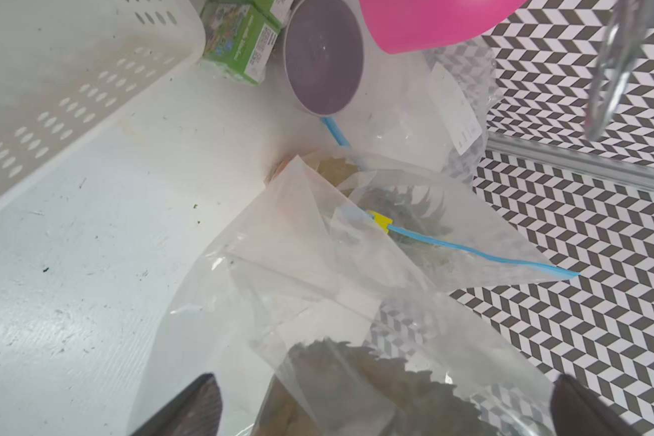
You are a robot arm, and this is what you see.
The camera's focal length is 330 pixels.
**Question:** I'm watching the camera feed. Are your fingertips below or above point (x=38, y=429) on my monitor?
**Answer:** above

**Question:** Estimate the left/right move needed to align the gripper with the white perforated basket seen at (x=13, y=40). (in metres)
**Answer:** left 0.232

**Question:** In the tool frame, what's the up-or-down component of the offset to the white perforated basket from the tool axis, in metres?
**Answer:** up 0.068

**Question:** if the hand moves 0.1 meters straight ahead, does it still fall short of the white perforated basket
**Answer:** yes

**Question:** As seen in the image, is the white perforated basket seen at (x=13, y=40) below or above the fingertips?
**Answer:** above

